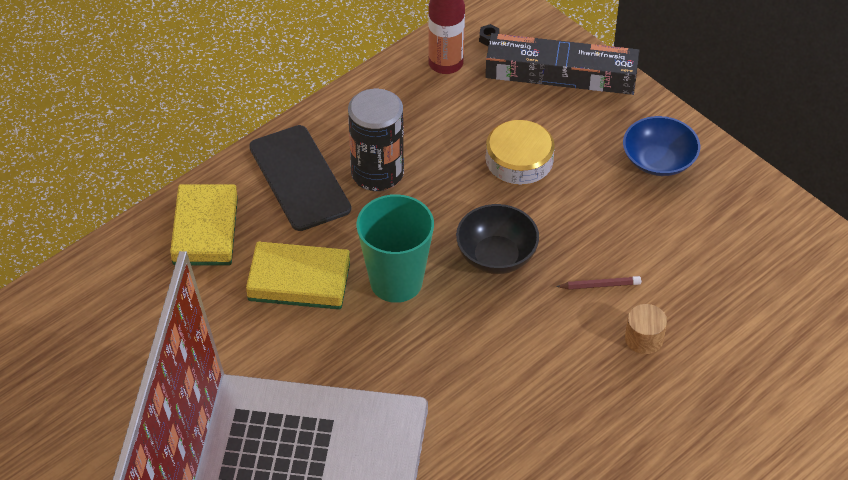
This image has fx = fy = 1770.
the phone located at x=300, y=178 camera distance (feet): 7.2
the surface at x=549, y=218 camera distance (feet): 7.1
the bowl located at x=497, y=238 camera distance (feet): 7.0
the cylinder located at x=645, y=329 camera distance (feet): 6.6
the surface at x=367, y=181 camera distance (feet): 7.2
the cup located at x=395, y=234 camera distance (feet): 6.9
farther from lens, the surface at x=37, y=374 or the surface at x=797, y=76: surface at x=797, y=76
